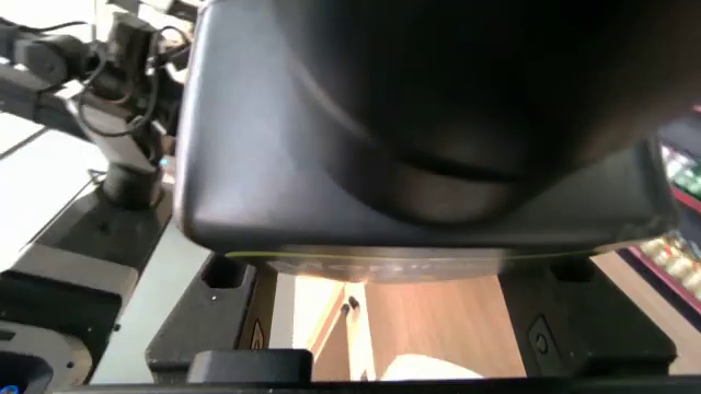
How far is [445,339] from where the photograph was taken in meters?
0.758

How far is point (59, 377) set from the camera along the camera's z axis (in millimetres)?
431

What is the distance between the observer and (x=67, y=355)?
44.1cm

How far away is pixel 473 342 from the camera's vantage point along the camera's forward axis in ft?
2.567

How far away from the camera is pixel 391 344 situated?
69.8cm

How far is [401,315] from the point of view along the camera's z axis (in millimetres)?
773

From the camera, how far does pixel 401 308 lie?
79.2 centimetres

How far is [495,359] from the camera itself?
762 mm

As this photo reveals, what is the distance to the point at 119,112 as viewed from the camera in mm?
557
